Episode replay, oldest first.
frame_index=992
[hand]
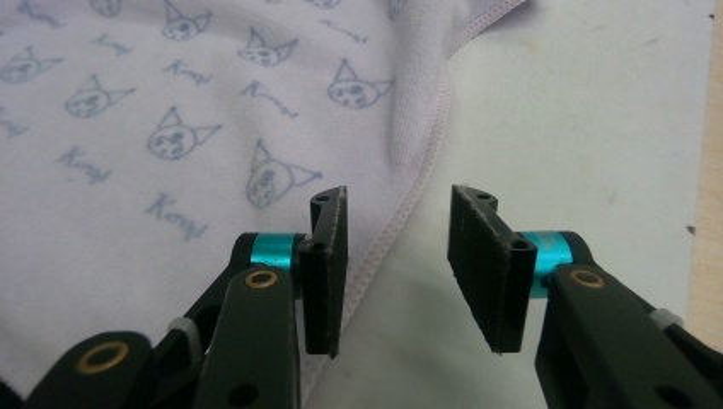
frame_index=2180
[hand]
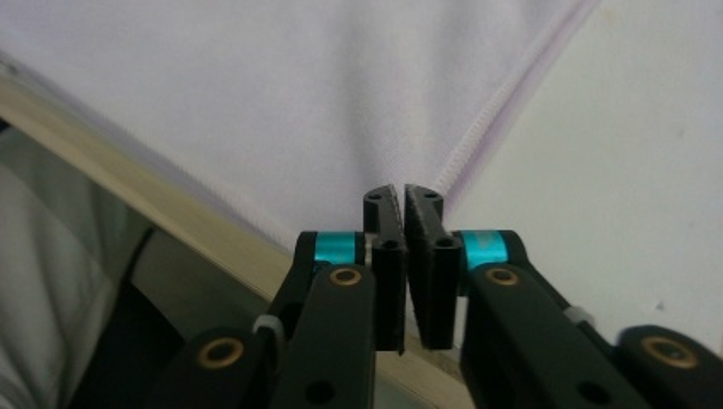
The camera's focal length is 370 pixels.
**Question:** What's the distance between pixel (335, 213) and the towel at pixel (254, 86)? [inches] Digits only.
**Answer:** 3.5

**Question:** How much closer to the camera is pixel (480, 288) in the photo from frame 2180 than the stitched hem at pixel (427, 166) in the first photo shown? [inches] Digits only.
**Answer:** 2.5

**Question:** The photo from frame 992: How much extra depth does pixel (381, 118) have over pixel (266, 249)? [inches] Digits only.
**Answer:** 2.5

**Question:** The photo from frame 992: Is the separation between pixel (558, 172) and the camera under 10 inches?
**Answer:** yes

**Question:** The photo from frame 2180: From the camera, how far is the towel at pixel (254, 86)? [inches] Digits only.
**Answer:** 7.6

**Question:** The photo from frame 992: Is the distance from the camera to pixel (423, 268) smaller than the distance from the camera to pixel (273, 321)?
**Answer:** no

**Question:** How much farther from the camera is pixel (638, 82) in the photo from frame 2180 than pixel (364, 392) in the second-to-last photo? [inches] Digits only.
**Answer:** 2.6

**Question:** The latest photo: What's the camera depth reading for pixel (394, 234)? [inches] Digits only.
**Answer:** 3.3

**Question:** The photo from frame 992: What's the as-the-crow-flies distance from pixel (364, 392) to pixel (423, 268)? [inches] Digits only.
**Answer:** 1.6

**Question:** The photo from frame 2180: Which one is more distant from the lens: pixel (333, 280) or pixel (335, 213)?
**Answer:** pixel (335, 213)

